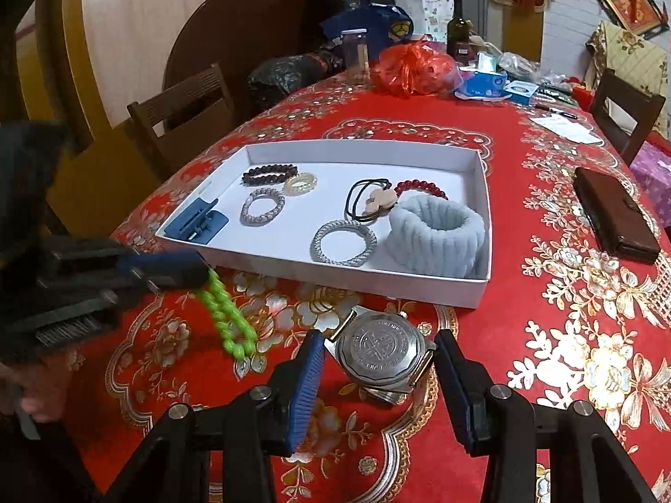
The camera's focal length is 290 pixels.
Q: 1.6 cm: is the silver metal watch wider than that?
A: Yes
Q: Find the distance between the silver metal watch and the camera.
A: From the viewpoint of this photo, the silver metal watch is 11.2 cm away.
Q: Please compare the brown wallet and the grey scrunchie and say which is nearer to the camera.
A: Looking at the brown wallet and the grey scrunchie, the camera sits closer to the grey scrunchie.
